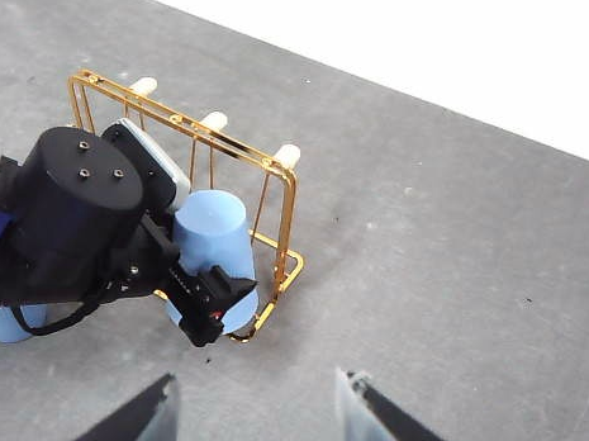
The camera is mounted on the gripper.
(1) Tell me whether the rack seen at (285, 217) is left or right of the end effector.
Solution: right
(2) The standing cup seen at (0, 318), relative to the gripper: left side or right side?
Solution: left
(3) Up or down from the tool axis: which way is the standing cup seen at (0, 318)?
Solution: down
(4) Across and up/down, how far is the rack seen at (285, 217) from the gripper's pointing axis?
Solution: right by 0.014 m, down by 0.054 m
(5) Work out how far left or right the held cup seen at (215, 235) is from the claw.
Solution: left by 0.036 m
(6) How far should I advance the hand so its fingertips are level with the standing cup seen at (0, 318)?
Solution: roughly 0.321 m
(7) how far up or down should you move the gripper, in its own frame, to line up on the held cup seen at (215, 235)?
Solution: down by 0.042 m
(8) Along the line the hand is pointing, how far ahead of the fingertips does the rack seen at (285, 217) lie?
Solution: roughly 0.348 m
